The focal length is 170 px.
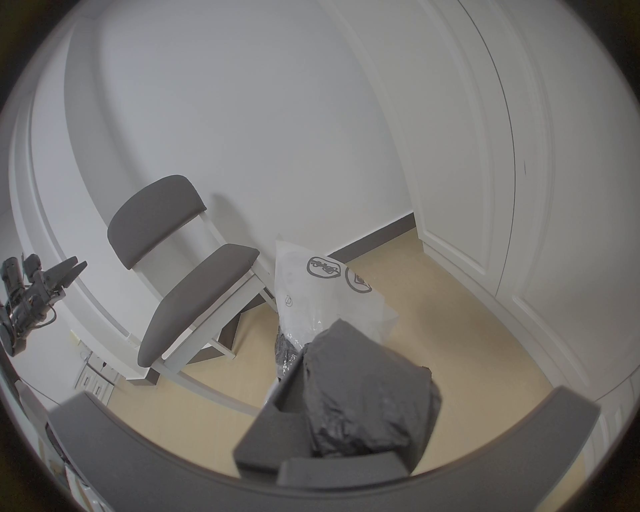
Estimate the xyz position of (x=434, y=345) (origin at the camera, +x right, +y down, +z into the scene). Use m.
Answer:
(0.336, 0.261, 0.415)

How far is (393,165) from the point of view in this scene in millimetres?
711

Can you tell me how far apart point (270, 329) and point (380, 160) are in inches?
37.28

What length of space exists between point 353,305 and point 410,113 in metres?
0.50

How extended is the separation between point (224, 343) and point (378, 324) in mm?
915

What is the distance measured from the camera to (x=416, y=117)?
1.057ft

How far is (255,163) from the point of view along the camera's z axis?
2.091 feet

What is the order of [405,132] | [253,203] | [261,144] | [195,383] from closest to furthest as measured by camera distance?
[195,383]
[405,132]
[261,144]
[253,203]

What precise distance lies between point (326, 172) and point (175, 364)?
0.81m

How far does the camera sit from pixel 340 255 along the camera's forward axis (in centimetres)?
90.4

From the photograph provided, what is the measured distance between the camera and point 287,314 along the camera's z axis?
0.399 feet

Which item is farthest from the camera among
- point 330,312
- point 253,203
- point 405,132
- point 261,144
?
point 253,203

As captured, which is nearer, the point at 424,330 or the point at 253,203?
the point at 424,330

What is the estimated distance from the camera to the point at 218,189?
2.168 ft

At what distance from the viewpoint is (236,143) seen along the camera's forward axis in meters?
0.58

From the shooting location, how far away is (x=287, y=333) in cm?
11.8

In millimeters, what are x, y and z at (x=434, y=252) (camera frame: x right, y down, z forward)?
(465, -17, 625)

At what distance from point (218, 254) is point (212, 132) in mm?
517

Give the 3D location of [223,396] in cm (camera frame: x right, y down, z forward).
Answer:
(-26.9, 38.9, 35.7)

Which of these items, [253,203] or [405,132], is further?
[253,203]

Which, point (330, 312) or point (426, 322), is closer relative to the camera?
point (330, 312)

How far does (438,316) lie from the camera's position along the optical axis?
47.6 cm

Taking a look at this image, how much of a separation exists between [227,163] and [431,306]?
3.149ft
